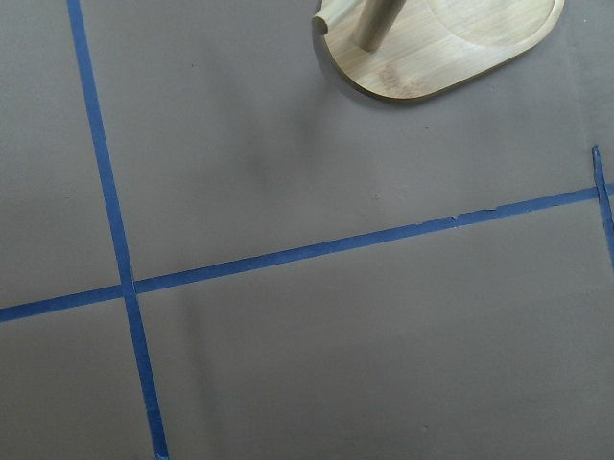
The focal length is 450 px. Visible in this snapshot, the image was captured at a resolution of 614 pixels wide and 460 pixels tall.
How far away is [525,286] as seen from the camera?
14.75 inches

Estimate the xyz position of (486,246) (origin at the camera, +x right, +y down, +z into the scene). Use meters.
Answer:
(0.150, 0.012, 0.373)

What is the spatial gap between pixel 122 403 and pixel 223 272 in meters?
0.125

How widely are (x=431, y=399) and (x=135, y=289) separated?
0.826 ft

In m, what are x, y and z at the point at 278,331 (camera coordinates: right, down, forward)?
(-0.023, 0.078, 0.354)

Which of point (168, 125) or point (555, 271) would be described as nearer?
point (168, 125)

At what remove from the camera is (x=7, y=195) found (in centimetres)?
33.9

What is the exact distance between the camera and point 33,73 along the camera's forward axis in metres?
0.344

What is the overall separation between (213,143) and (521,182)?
0.848ft

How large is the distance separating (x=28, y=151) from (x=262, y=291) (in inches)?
8.26

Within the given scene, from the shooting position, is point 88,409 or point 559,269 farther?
point 559,269

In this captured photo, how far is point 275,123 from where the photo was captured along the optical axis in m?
0.360

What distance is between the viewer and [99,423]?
33.9cm

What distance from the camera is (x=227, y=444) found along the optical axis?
34.7 centimetres

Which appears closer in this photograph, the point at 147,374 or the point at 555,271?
the point at 147,374

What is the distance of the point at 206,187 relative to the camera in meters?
0.353

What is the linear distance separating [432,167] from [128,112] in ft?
0.815

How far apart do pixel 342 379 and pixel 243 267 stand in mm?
120

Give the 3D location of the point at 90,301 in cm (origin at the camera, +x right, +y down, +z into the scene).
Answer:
(-16.6, 5.3, 34.2)

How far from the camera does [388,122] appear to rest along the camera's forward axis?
14.52 inches

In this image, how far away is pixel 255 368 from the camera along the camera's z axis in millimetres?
351
